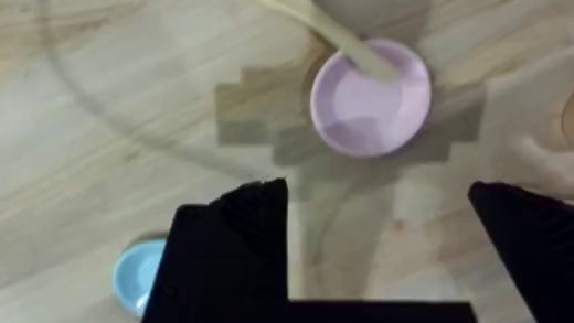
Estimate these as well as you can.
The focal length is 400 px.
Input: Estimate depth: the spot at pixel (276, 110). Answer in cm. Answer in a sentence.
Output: From the viewpoint of this photo, the spot at pixel (276, 110) is 27.4 centimetres away.
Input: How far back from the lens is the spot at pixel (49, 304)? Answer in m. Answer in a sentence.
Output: From where the picture was taken, the spot at pixel (49, 304) is about 0.329 metres away.
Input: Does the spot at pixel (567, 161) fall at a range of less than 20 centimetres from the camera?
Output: No.
